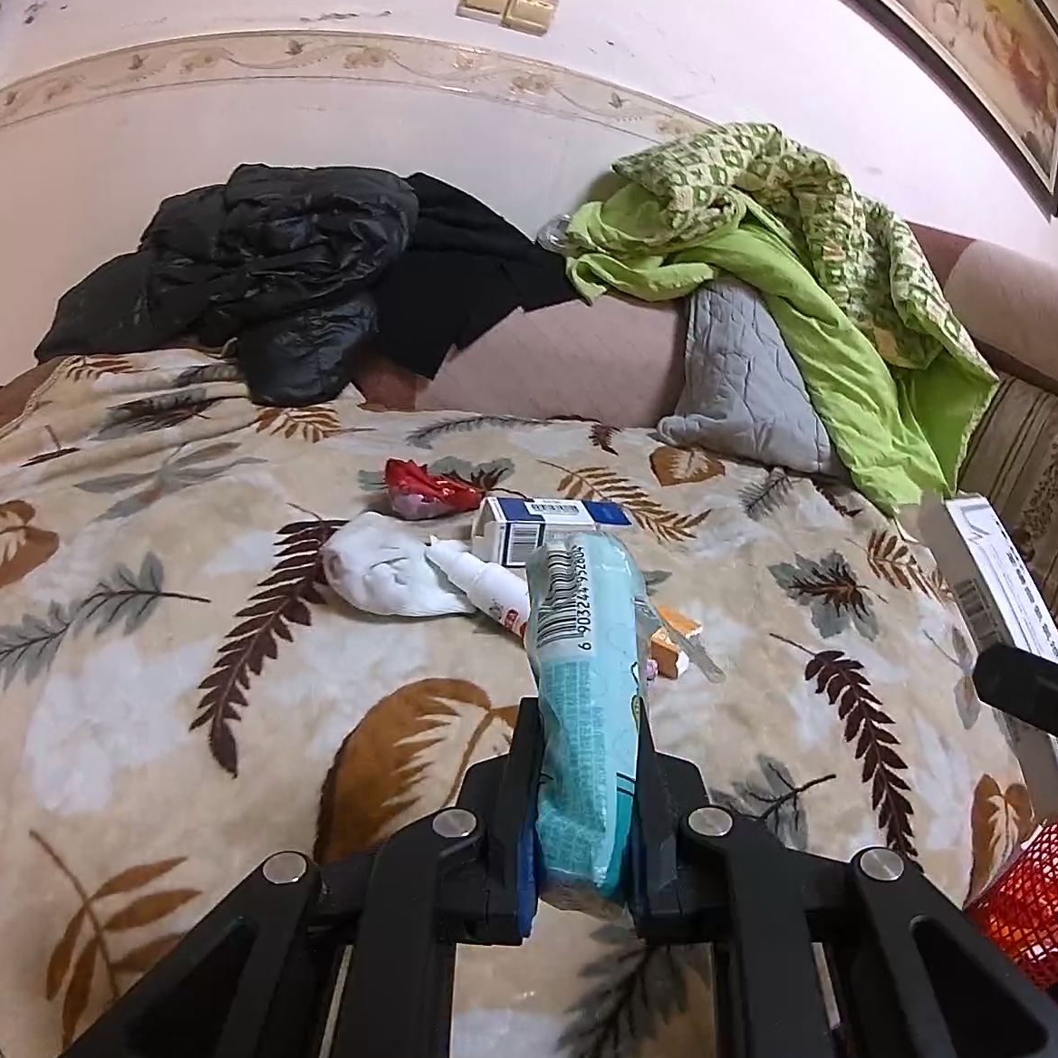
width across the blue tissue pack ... 17 mm
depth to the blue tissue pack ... 94 mm
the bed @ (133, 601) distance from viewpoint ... 246 mm
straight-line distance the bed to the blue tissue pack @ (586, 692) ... 301 mm
